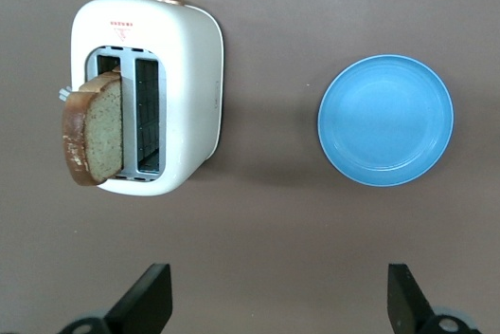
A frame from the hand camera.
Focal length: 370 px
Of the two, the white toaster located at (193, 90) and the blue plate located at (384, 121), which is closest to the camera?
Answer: The white toaster.
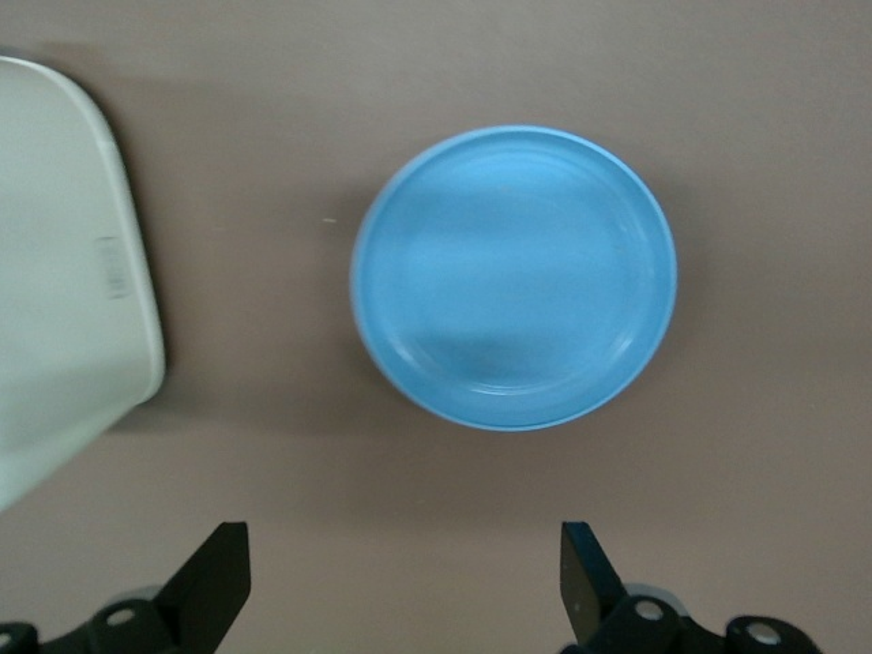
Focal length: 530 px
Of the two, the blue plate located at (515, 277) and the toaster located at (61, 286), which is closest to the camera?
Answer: The toaster.
